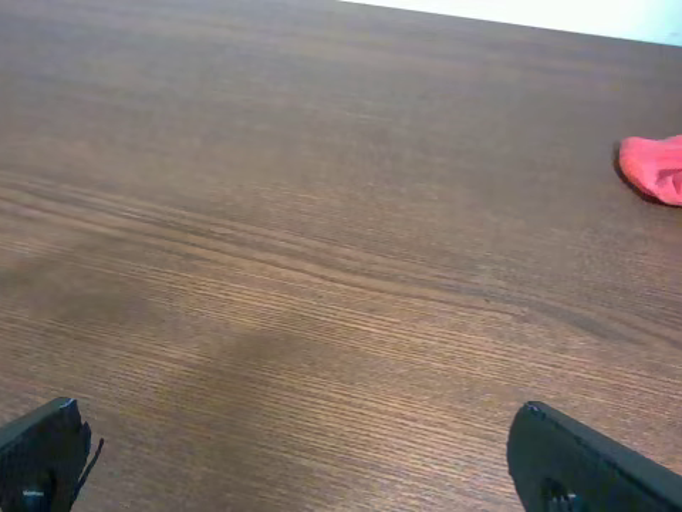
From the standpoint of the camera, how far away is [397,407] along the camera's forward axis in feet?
0.751

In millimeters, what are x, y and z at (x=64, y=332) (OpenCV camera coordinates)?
(-147, 40, 231)

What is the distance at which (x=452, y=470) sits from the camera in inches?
8.37

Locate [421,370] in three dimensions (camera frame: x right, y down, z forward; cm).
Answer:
(4.1, 5.9, 24.3)

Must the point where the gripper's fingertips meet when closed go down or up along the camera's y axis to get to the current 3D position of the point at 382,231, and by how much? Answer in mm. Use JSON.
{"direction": "up", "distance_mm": 51}

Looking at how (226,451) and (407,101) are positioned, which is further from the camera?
(407,101)

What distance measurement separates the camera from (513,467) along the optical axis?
9.8 cm

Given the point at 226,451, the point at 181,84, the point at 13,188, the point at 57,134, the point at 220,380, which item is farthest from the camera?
the point at 181,84

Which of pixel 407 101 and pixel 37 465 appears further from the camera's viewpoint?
pixel 407 101

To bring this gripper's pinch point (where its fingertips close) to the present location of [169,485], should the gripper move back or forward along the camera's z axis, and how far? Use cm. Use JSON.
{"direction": "forward", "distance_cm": 9.7}

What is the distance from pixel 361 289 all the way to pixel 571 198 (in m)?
0.183

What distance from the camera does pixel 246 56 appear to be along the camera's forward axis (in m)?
0.444

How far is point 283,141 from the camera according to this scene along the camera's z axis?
359 mm

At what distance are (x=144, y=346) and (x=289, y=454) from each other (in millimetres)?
93

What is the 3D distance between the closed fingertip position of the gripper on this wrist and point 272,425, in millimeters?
130

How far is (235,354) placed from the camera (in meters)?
0.236

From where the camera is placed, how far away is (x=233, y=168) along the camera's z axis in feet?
1.086

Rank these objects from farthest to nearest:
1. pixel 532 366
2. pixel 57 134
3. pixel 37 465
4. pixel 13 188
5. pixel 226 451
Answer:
pixel 57 134
pixel 13 188
pixel 532 366
pixel 226 451
pixel 37 465

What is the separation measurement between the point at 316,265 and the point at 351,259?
0.023m

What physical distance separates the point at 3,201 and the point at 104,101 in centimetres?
12.9

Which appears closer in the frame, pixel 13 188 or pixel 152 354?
pixel 152 354

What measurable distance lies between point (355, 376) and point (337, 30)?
1.319 feet

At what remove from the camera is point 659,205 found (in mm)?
354

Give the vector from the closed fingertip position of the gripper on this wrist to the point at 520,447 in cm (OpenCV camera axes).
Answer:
(4.5, 0.4, 0.1)

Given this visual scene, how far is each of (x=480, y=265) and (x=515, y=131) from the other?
16.2 centimetres

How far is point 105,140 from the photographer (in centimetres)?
33.8

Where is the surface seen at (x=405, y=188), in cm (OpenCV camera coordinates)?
(4.5, -4.8, 33.6)
